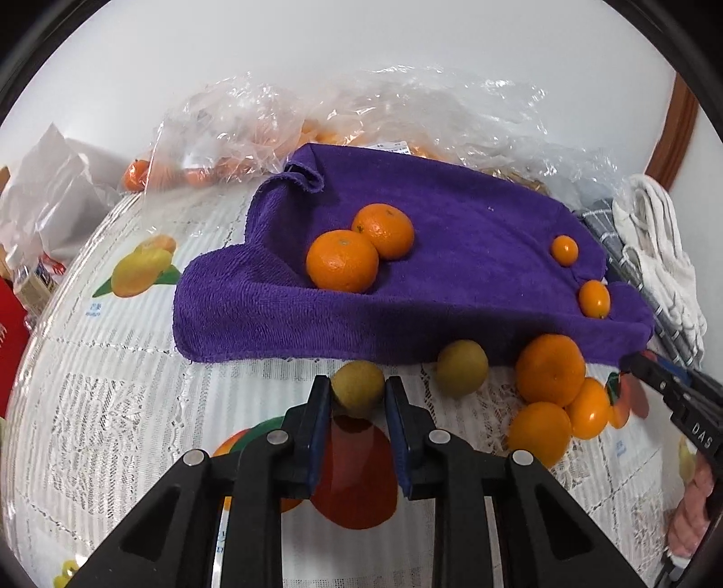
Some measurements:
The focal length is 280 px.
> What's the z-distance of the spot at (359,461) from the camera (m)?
About 0.108 m.
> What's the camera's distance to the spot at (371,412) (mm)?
About 116 mm.
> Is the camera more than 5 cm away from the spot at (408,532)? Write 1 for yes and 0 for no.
1
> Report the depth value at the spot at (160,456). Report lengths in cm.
About 9.1 cm.
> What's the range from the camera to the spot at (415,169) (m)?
About 0.252 m.
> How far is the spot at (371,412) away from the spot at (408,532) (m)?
About 0.058 m.
